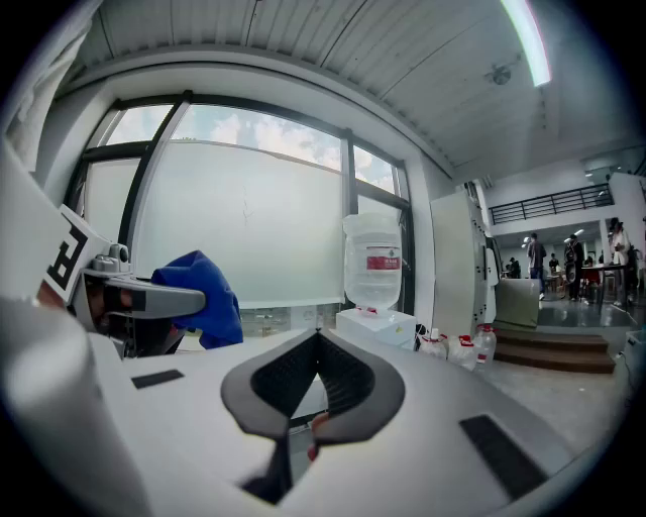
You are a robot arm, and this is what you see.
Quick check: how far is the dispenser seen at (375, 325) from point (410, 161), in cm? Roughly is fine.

212 centimetres

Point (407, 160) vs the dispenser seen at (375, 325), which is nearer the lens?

the dispenser seen at (375, 325)

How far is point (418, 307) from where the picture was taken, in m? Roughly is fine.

1.54 metres

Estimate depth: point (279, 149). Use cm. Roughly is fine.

112 centimetres

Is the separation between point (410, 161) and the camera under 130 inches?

yes

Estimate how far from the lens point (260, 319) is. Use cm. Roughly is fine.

112 centimetres

